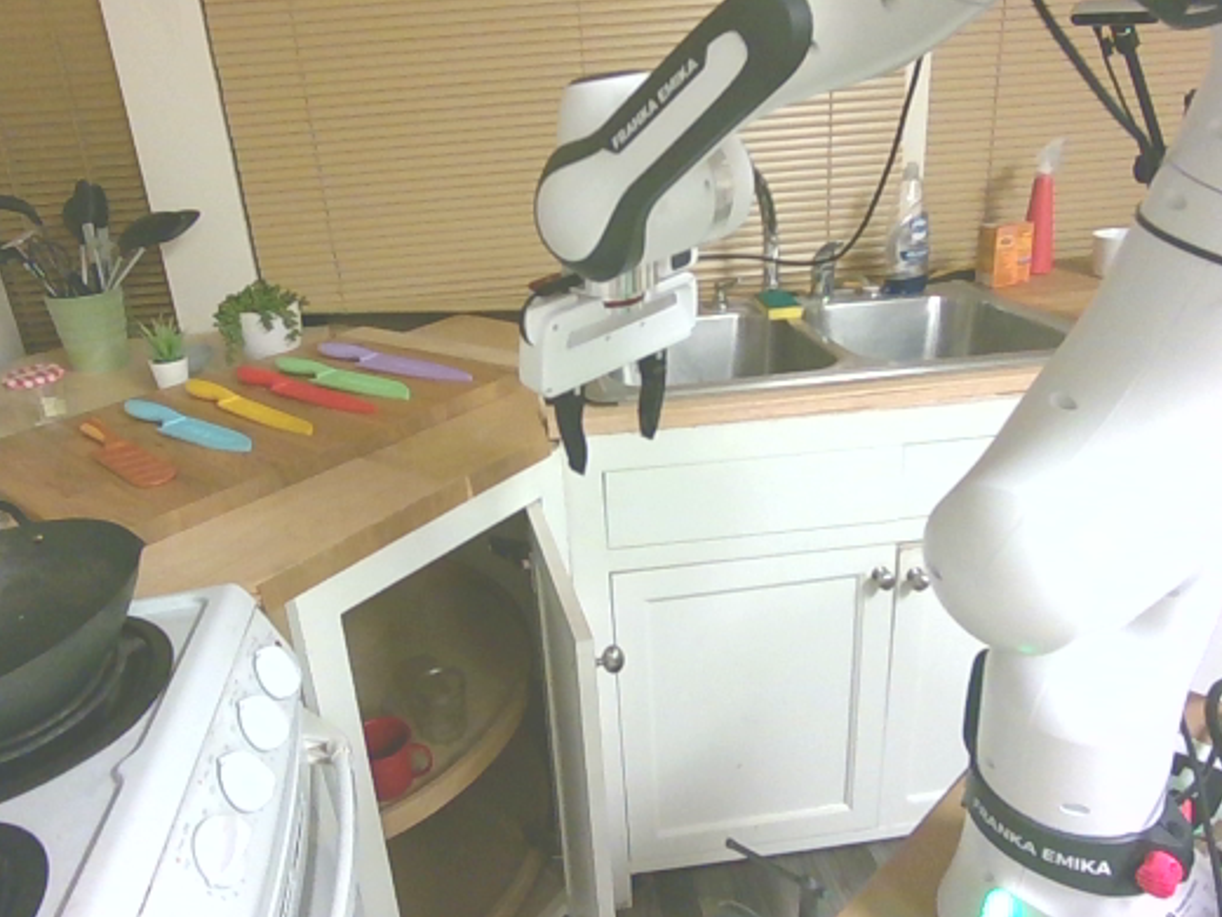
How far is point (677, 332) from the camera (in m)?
0.895
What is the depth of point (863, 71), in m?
0.546
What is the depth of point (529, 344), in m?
0.798
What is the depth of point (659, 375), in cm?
91.0
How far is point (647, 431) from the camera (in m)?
0.937
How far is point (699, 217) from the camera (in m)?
0.687
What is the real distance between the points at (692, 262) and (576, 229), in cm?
22.9
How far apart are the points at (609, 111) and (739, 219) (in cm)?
13.3
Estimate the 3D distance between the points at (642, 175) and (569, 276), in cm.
20.9
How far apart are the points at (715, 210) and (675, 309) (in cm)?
19.3
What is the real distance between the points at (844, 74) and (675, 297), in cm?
35.1
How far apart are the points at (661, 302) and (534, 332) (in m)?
0.145
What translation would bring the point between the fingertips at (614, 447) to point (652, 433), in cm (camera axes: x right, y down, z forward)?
3.8, -1.4, 1.3
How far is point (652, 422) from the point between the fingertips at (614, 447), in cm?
4.6
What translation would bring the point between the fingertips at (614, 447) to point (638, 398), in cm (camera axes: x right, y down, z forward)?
2.4, -4.9, 0.9
